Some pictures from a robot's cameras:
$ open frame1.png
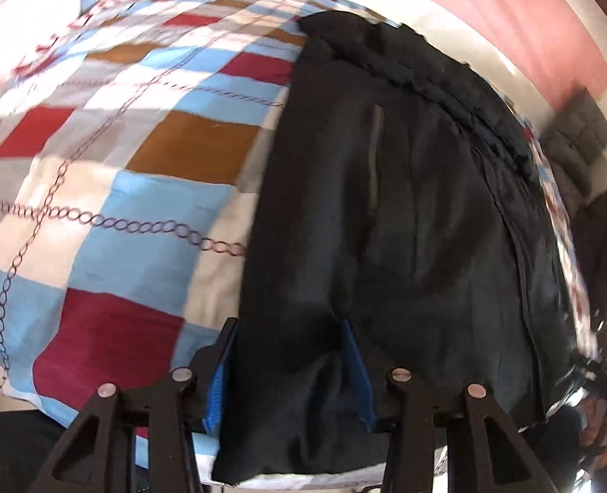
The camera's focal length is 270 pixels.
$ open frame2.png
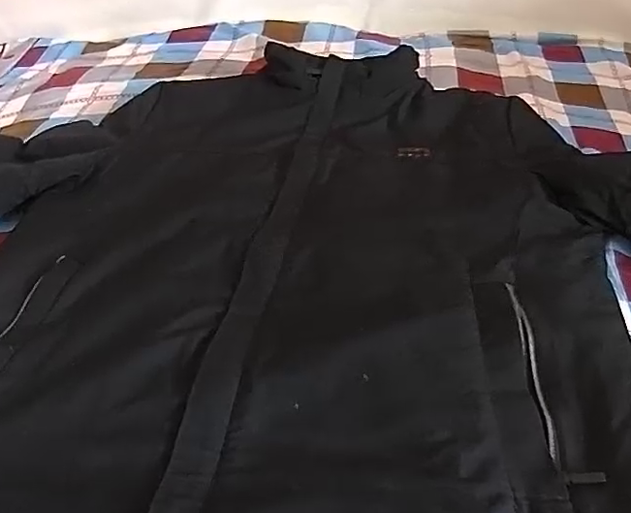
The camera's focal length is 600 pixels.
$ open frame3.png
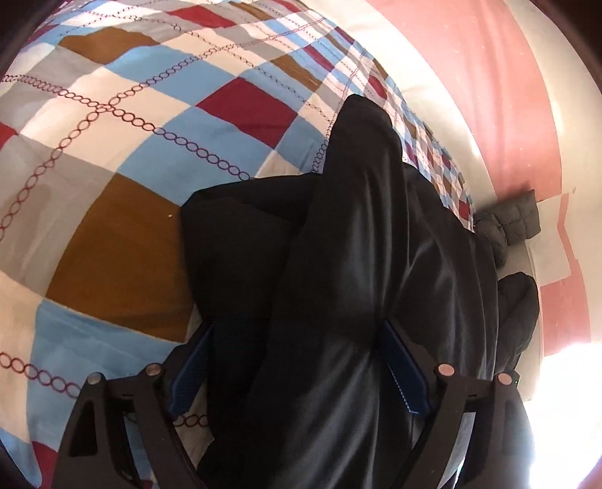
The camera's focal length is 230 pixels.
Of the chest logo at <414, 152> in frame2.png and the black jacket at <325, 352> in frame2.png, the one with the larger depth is the chest logo.
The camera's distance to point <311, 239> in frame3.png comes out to 10.5cm.
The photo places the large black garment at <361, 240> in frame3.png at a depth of 10.5cm.
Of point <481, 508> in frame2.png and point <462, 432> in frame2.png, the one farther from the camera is point <462, 432> in frame2.png.
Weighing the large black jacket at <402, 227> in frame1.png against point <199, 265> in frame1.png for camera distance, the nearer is point <199, 265> in frame1.png.
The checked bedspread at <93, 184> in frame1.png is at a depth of 11.8cm.
